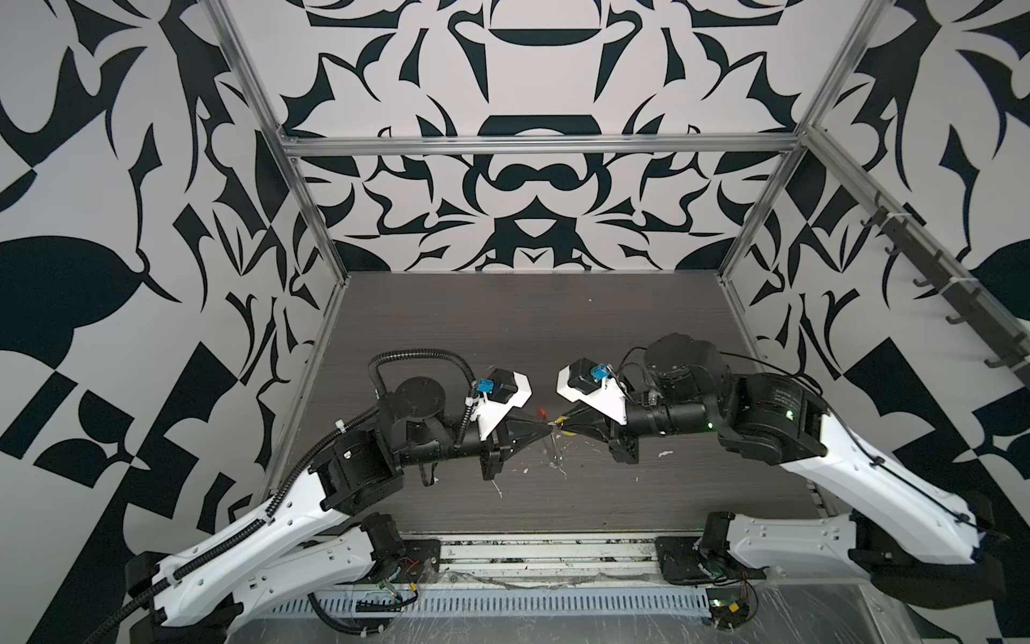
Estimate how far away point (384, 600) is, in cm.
73.7
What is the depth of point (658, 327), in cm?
112.6
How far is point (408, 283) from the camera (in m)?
1.250
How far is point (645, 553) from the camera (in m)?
0.766
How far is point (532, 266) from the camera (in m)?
1.264
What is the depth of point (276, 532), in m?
0.427
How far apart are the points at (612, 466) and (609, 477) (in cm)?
2.6
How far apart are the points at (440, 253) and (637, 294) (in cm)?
60.6
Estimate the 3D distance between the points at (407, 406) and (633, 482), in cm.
59.8
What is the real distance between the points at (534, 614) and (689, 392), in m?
0.541
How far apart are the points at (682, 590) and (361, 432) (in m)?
0.639
